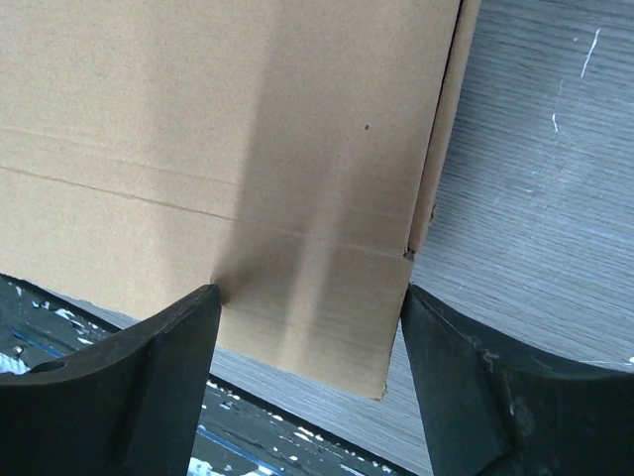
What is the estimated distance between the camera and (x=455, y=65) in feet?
0.36

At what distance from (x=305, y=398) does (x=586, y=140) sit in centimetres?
22.7

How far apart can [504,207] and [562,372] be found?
134 millimetres

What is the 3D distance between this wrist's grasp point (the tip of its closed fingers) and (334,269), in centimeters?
2.1

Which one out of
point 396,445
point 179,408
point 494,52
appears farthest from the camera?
point 396,445

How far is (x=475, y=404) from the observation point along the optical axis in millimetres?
81

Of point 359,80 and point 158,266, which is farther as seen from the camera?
point 158,266

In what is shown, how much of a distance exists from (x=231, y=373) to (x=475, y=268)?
0.19m

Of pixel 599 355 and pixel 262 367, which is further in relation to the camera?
pixel 262 367

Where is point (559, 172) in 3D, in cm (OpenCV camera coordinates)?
(10.8, -3.1, 16.9)

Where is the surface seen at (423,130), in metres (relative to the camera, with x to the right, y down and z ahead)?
(0.033, -0.033, 0.114)

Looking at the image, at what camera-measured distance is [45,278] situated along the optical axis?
0.18m

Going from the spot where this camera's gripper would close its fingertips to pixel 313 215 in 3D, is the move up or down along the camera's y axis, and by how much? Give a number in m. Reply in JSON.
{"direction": "up", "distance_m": 0.027}

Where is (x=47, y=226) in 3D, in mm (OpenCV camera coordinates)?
(-115, -7, 167)

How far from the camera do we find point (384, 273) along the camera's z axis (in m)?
0.13

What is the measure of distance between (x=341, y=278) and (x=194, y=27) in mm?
96

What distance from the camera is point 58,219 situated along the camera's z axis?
0.16 metres

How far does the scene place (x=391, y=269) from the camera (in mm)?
128

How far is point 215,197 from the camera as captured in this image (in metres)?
0.14

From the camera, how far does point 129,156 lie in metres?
0.14

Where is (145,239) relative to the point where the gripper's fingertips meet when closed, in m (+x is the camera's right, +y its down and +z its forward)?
(-0.063, -0.019, 0.003)

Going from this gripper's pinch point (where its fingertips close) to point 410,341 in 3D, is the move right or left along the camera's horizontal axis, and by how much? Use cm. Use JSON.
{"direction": "right", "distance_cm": 3.6}

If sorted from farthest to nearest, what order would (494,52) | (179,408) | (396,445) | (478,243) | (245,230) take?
(396,445)
(478,243)
(494,52)
(245,230)
(179,408)

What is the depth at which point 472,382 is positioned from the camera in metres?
0.08

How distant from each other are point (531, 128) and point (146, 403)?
0.18 meters

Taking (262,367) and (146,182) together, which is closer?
(146,182)

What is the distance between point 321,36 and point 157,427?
115mm
